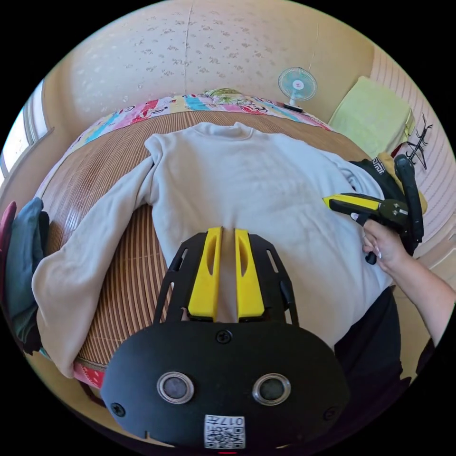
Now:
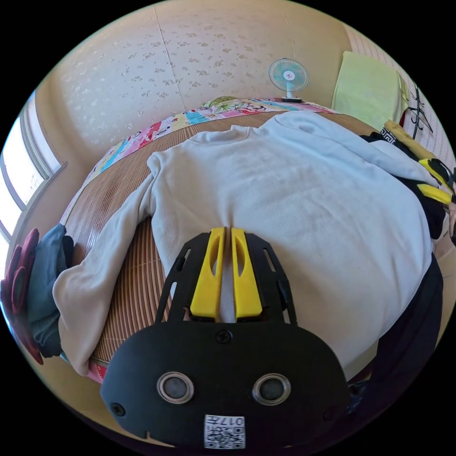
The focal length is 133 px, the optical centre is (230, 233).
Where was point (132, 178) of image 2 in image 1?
[123, 156]
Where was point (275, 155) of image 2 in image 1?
[276, 164]
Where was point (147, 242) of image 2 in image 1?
[142, 233]
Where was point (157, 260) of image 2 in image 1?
[156, 255]
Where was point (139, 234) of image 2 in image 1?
[133, 223]
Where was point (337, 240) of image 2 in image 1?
[322, 253]
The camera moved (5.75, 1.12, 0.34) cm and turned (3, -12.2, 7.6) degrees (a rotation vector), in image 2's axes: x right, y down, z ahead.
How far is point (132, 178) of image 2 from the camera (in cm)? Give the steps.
Match in image 1: (123, 156)
Lens distortion: too large to triangulate
Depth: about 43.2 cm
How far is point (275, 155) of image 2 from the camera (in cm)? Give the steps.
Match in image 1: (276, 164)
Lens distortion: too large to triangulate
Depth: about 34.1 cm
